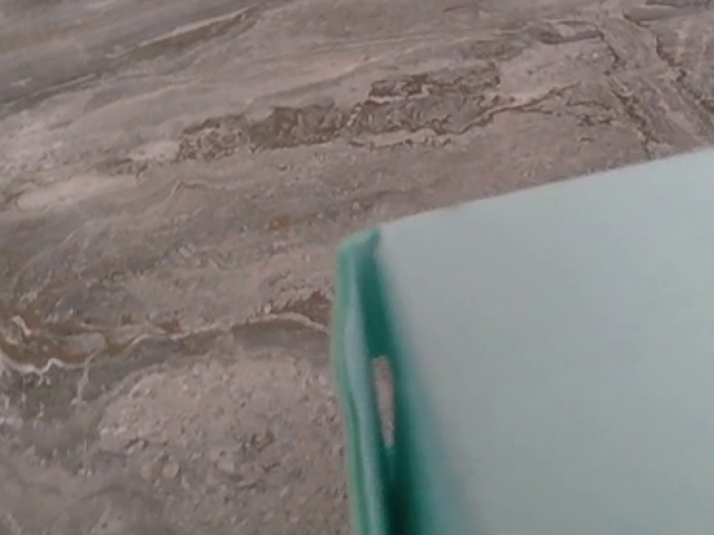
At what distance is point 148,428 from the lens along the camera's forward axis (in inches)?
7.25

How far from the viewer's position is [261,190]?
0.249 metres

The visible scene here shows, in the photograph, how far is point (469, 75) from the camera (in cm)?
28.7

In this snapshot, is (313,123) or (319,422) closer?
(319,422)

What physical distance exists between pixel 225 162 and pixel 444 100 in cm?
8.2

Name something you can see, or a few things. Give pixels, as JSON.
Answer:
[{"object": "paper box", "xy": [709, 384]}]

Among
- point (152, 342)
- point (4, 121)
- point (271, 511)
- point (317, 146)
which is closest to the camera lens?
point (271, 511)

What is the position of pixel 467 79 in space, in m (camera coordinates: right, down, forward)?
(0.042, -0.071, 0.285)

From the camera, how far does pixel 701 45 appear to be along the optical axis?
0.286 meters

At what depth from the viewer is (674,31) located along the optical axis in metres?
0.296

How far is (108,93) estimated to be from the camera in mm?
307

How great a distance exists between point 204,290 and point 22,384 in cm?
5.3

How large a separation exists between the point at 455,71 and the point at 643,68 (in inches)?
2.78

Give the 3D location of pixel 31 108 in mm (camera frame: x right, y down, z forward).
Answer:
(-126, -61, 304)

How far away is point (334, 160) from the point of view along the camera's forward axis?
256 millimetres

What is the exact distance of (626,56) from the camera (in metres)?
0.286

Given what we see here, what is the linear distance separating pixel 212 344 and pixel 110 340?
1.13 inches

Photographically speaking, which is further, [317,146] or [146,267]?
[317,146]
